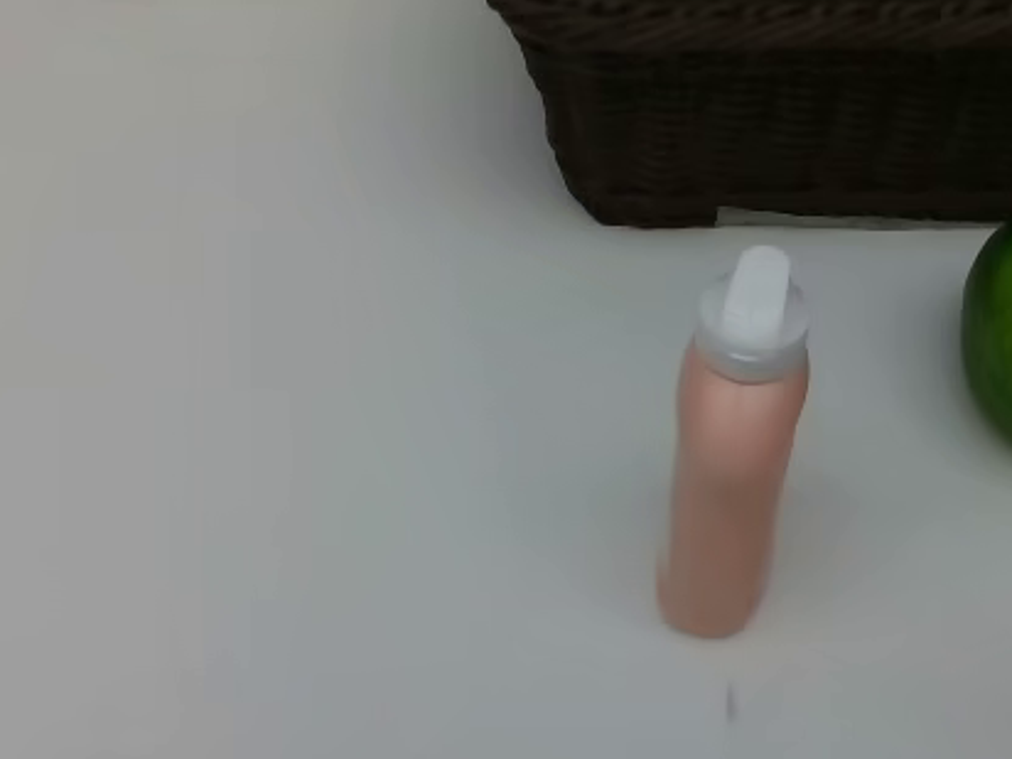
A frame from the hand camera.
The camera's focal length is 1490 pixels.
[request] Width of the pink bottle please. Tell me briefly.
[reply] Roughly 28 mm.
[request] Could you estimate how far the dark basket at (799, 65) is from the camera? Tell me briefly.
[reply] 469 mm from the camera.
[request] Taking depth into account, what's the distance between the pink bottle at (743, 369) and the dark basket at (799, 65)? Tell me briefly.
[reply] That's roughly 160 mm.
